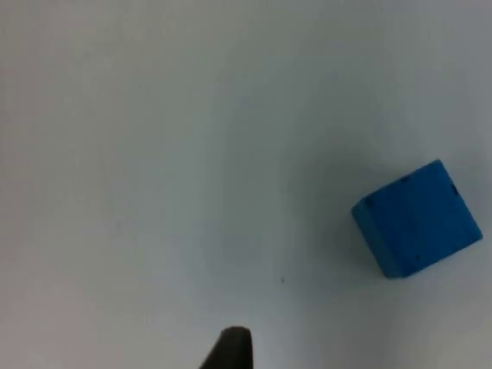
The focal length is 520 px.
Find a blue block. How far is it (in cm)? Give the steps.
Location: (416, 217)
Opposite edges: (367, 246), (462, 197)
Apparent size = √((462 − 367)² + (246 − 197)²) = 107 px
Physical size ≈ 6.4 cm
Distance from the camera = focal length × physical size ÷ apparent size = 520 × 6.4 ÷ 107 = 31.1 cm
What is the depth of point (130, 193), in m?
0.345
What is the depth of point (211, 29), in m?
0.357
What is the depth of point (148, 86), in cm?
35.4
